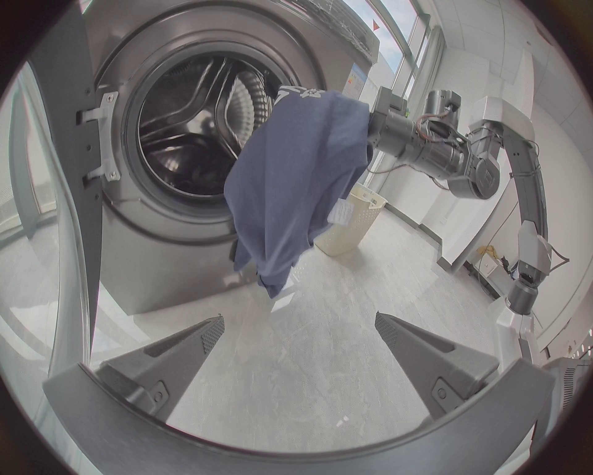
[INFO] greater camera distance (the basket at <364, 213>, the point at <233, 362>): The basket at <364, 213>.
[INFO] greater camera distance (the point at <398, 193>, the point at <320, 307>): The point at <398, 193>.
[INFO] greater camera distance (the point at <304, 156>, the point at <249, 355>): The point at <249, 355>.
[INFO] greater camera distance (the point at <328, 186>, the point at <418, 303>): The point at <418, 303>.
